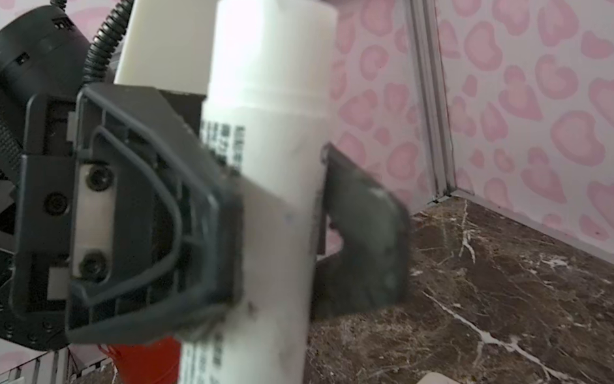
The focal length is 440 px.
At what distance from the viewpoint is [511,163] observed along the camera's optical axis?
754 millimetres

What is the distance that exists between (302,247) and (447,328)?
0.546 meters

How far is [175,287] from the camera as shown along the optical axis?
76mm

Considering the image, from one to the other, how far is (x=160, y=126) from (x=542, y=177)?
72.9 cm

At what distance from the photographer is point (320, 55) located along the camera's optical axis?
7.8 cm

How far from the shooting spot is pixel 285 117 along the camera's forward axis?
76 mm

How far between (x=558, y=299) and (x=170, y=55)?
1.917ft

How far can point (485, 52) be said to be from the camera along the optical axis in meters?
0.713

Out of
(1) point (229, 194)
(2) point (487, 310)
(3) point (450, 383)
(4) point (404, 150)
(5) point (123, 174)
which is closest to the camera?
(1) point (229, 194)

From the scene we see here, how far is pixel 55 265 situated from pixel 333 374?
0.470 metres

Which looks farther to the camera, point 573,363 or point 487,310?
point 487,310

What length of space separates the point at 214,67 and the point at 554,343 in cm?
56.4

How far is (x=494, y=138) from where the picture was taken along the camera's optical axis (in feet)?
2.515

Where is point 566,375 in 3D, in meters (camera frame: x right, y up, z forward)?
(0.249, -0.165, 0.510)

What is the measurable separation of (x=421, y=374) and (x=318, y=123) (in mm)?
508

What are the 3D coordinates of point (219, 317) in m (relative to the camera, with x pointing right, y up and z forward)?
(-0.016, -0.021, 0.080)

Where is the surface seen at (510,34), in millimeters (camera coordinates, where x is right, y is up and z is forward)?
(282, 212, 663)

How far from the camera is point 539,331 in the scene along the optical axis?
0.561m

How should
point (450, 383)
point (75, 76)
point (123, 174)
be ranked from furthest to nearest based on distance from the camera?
point (450, 383), point (75, 76), point (123, 174)

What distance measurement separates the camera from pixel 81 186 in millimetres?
112

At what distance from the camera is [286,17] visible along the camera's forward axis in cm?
7.4

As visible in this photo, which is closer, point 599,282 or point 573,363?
point 573,363
